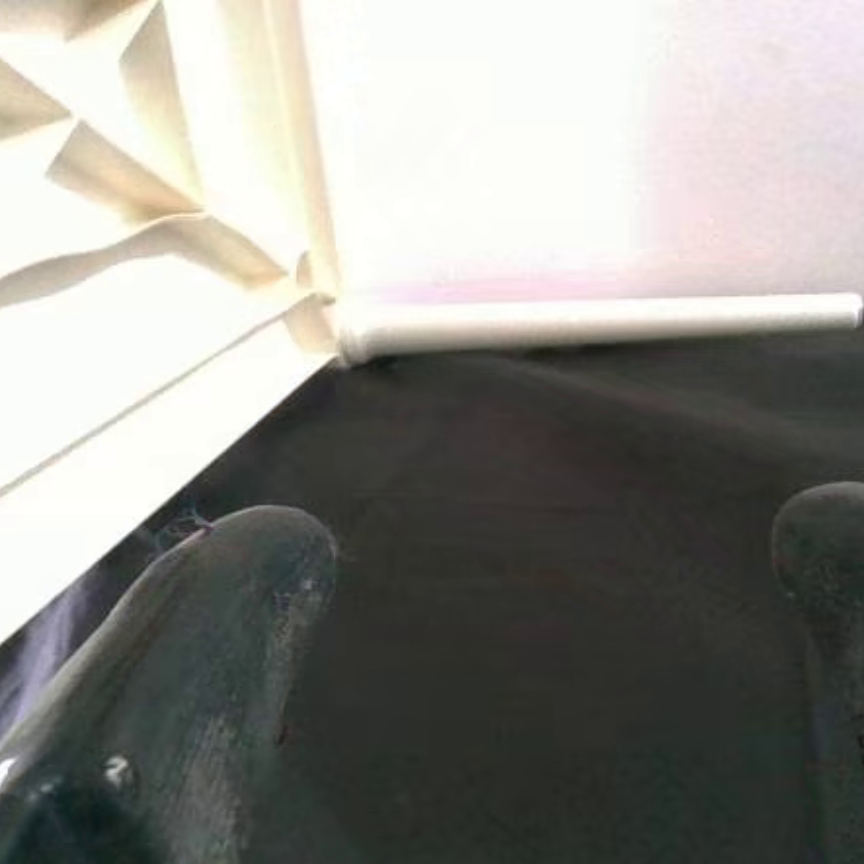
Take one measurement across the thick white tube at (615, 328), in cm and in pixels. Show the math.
True size ≈ 36.0 cm
Edge pixels: (336, 332), (855, 325)
Size in the image = √((855 − 336)² + (332 − 325)²) = 519 px
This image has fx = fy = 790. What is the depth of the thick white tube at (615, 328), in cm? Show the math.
Depth = focal length × true size ÷ size in the image = 790 × 36.0 ÷ 519 = 54.8 cm
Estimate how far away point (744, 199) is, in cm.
51.6
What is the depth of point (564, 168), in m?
0.532
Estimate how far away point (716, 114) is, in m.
0.501
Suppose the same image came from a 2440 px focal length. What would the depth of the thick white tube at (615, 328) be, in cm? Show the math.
Depth = focal length × true size ÷ size in the image = 2440 × 36.0 ÷ 519 = 169.2 cm
